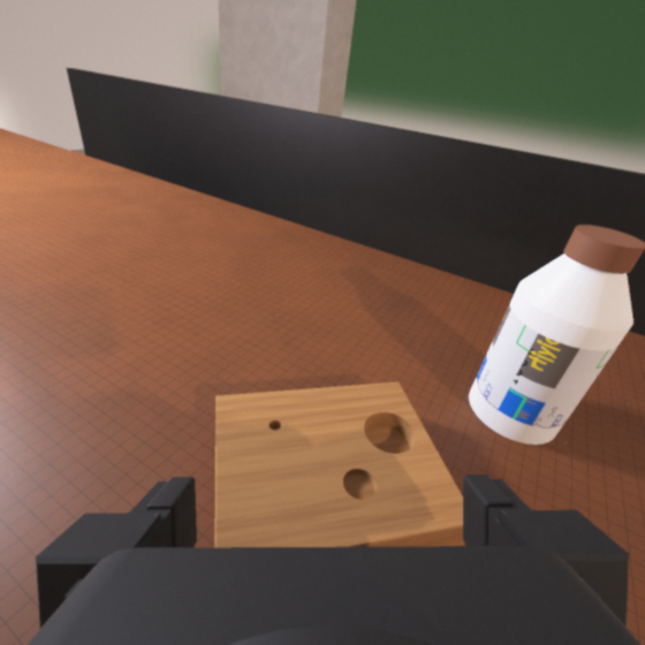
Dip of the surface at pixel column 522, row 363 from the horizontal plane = 90°
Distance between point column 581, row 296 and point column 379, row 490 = 13.3cm
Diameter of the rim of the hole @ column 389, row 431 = 2.6cm
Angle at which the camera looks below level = 33°
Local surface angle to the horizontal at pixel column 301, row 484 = 0°
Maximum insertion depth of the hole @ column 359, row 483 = 0.4cm
